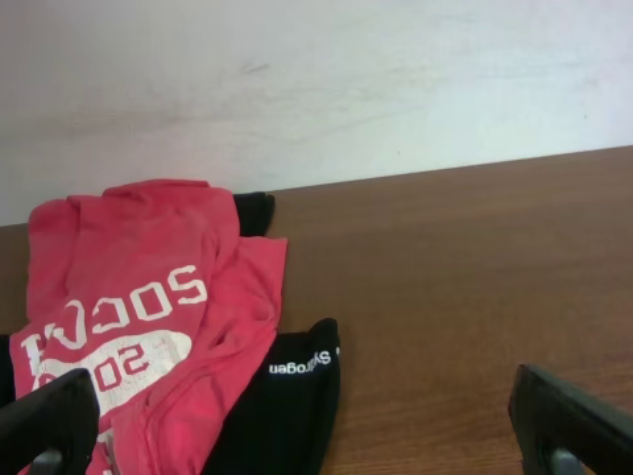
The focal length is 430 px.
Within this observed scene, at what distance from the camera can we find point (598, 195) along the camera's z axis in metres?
0.508

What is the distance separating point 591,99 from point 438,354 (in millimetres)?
475

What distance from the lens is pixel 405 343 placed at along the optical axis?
0.337m

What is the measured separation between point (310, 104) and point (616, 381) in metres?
0.443

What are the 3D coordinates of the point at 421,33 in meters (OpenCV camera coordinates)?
(0.130, -0.253, 0.532)

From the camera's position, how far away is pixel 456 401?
0.286 m

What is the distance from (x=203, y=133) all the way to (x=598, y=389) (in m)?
0.510

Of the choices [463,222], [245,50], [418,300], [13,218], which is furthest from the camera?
[13,218]

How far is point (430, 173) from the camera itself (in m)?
0.615

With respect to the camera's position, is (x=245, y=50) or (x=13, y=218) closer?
(x=245, y=50)

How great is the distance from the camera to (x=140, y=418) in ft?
0.841

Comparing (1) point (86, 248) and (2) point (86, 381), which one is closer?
(2) point (86, 381)

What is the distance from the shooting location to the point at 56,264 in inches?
18.99

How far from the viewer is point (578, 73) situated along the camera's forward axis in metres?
0.567

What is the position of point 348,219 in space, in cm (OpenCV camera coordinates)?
(3.9, -2.2, 52.4)

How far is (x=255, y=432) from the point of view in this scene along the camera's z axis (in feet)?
0.875

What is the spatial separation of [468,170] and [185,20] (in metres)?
0.421
